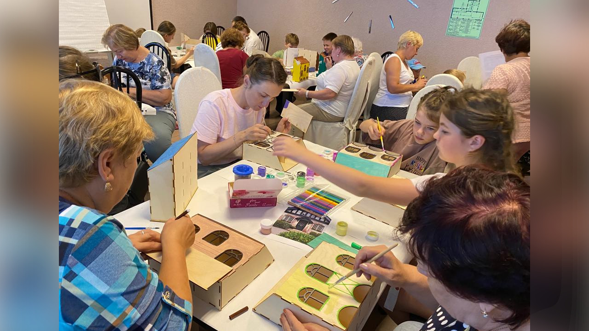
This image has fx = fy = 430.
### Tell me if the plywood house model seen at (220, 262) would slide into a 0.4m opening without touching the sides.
yes

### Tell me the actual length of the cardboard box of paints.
about 0.156m

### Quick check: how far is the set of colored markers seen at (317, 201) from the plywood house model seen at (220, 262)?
about 0.471m

